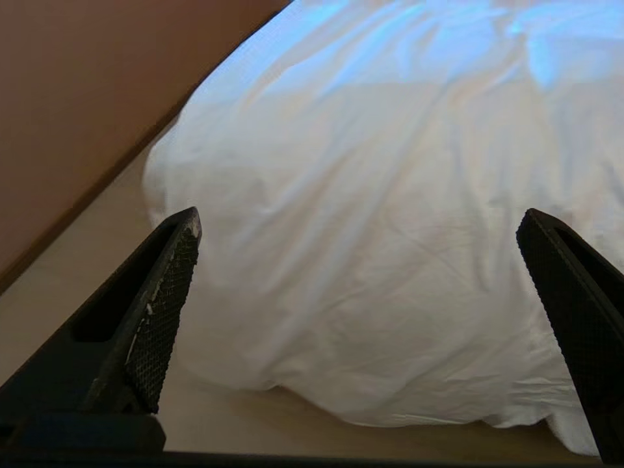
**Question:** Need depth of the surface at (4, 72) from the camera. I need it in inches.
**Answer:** 41.2 in

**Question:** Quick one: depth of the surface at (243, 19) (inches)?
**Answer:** 87.8 in

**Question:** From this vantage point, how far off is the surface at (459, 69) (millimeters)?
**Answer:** 658 mm

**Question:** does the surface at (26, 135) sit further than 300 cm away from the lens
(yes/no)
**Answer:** no

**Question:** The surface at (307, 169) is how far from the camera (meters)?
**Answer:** 0.604 m

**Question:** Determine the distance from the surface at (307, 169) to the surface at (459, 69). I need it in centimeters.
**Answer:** 29.6 cm

